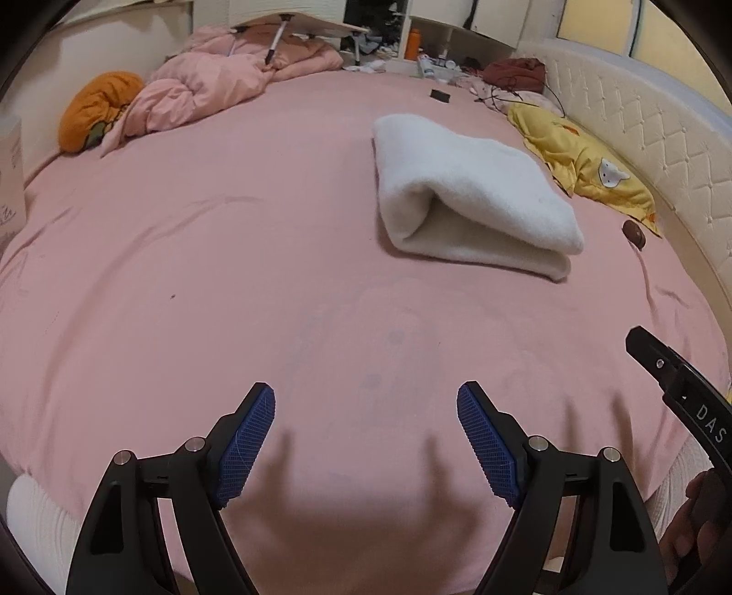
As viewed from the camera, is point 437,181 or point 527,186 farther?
point 527,186

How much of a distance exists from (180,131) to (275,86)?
1.440 ft

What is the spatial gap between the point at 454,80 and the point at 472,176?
4.857 ft

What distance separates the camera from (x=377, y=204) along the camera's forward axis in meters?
0.292

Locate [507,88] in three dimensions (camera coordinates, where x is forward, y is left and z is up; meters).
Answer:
(0.819, -0.625, 0.969)

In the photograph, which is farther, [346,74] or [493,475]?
[346,74]

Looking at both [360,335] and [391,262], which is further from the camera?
[391,262]

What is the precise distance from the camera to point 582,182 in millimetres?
430

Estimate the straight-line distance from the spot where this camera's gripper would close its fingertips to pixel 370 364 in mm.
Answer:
52

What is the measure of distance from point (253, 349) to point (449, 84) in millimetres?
1620

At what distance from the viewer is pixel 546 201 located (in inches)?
9.28

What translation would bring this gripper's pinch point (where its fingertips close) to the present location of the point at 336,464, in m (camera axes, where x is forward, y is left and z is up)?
(0.011, 0.016, -0.052)

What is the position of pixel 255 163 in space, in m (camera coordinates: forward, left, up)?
(0.337, 0.154, 0.208)

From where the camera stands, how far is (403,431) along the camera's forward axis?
0.157 meters

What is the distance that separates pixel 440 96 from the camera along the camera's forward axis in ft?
2.442

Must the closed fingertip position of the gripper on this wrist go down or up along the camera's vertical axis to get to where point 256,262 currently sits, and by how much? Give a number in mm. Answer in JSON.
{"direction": "up", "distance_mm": 75}

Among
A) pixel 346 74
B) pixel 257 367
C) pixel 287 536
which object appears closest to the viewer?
pixel 287 536

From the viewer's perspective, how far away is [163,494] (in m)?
0.054

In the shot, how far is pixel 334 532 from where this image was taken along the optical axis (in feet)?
0.389

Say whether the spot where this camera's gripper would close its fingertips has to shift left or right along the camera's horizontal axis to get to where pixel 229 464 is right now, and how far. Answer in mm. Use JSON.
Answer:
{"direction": "left", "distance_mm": 40}

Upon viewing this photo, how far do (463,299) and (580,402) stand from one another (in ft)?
0.463

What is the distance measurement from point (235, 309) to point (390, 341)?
0.379 ft

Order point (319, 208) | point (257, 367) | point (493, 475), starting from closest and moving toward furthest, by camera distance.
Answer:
1. point (493, 475)
2. point (257, 367)
3. point (319, 208)

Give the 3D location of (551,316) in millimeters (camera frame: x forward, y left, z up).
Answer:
(228, -180, -6)

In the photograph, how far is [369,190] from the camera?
0.308 metres

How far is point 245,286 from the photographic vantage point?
20.7cm

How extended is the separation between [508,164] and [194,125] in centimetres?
63.7
